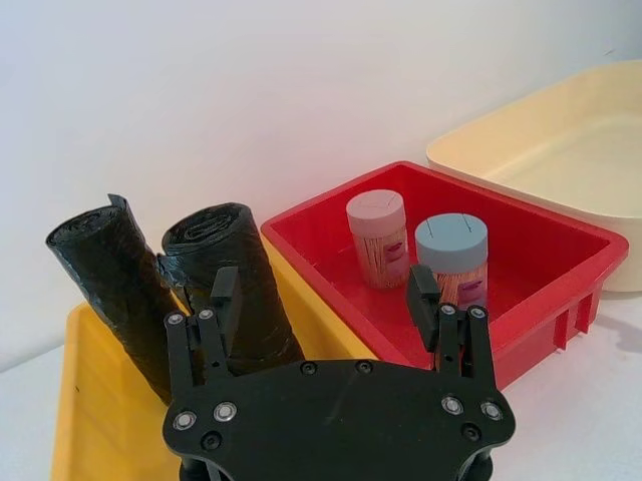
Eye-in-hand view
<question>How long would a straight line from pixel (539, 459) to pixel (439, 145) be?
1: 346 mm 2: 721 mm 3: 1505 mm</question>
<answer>1</answer>
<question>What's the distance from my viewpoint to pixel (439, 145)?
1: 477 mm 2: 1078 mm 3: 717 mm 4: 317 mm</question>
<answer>1</answer>
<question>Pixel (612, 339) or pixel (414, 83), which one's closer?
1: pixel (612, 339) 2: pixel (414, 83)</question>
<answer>1</answer>
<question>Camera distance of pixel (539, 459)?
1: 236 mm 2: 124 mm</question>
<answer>1</answer>
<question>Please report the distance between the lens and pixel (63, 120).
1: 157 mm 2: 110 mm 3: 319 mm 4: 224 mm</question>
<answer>3</answer>
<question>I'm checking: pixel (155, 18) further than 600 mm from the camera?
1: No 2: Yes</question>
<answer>1</answer>
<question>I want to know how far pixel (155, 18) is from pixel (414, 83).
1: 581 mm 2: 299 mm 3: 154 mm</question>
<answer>2</answer>
